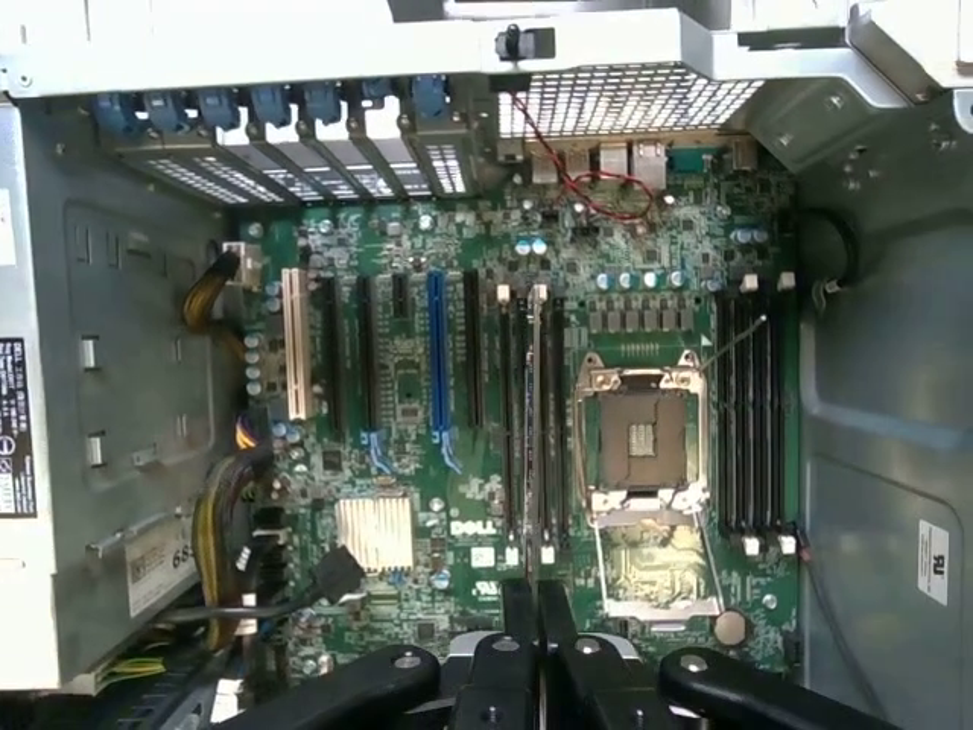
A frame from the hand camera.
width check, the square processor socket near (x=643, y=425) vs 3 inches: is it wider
no
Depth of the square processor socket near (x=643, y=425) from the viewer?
13.7 inches
